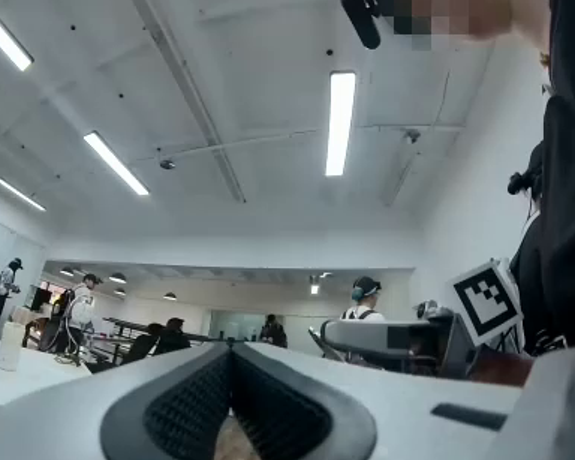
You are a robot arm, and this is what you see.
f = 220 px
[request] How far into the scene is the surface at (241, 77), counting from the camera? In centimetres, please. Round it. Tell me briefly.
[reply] 208 cm.
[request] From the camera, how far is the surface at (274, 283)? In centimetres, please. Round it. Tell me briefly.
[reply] Maybe 560 cm.
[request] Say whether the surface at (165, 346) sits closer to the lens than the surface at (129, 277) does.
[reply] Yes.
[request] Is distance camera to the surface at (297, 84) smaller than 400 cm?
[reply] Yes.
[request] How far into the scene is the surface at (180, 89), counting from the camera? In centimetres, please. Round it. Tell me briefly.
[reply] That's 200 cm.
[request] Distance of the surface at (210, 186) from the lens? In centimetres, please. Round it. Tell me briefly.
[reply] It's about 379 cm away.
